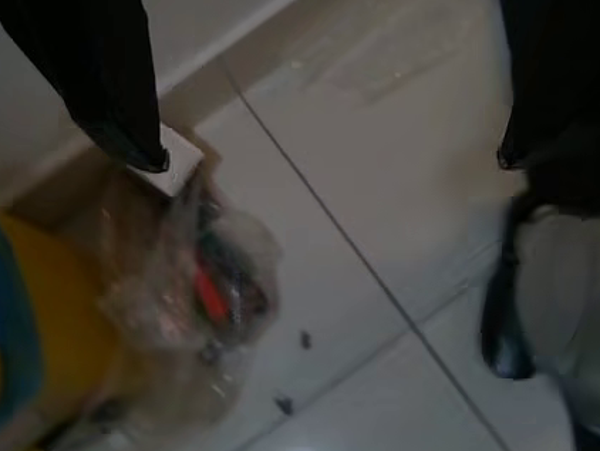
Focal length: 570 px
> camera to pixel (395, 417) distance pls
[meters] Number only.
0.640
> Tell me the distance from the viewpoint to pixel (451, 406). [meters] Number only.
0.633
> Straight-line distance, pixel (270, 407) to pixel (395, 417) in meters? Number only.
0.145
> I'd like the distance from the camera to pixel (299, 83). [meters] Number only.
0.738
